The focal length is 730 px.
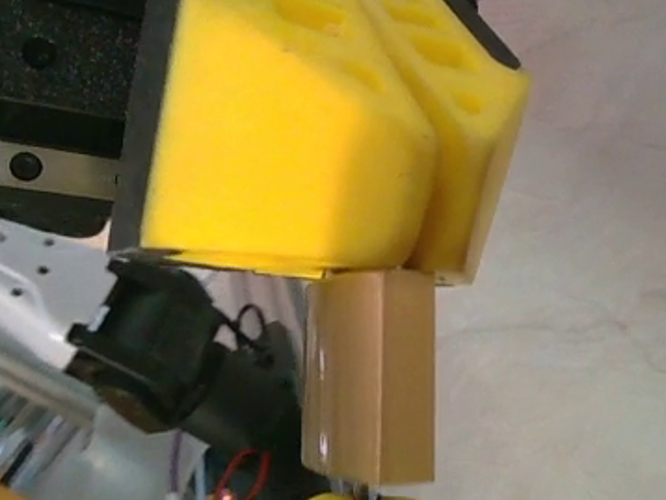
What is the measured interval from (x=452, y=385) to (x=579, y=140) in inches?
6.55

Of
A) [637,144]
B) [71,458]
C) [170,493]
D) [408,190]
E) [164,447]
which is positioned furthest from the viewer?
[71,458]

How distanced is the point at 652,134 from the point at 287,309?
31.7cm

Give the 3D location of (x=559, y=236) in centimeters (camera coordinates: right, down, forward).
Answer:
(12.3, -0.7, 39.3)

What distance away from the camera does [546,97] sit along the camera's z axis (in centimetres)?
48.7

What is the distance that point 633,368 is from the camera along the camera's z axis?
30.6 centimetres

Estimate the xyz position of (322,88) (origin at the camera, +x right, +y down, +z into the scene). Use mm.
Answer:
(-1, -17, 78)

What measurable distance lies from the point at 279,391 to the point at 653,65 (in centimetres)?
30.7

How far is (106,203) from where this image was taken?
0.152 meters

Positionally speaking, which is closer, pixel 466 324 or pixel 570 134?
pixel 466 324

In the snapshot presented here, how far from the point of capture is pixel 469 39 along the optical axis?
0.355ft

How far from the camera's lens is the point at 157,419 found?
1.418 feet

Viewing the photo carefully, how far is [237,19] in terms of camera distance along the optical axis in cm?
8.1

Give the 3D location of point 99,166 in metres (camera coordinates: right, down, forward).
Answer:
(-0.047, -0.017, 0.148)

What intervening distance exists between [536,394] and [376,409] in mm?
280

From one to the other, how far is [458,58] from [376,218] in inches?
1.46

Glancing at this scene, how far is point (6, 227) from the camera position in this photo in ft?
1.356

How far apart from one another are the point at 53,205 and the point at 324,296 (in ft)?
0.273

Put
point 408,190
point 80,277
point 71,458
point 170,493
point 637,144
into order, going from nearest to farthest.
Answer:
point 408,190 → point 637,144 → point 80,277 → point 170,493 → point 71,458

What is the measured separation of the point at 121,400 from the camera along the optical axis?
42.1 centimetres

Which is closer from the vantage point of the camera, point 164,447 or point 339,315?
point 339,315

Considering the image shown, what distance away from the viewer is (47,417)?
2.951 feet

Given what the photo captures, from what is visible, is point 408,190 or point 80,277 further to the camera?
point 80,277
